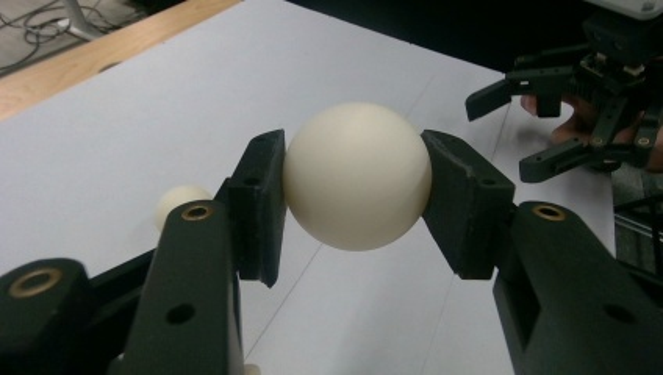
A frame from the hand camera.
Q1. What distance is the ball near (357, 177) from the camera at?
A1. 89mm.

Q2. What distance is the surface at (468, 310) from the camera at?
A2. 223mm.

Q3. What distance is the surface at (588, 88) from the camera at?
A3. 259mm.

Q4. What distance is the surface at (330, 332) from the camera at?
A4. 205mm.

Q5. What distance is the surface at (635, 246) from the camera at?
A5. 1141mm.

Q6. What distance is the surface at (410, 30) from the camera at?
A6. 754mm.

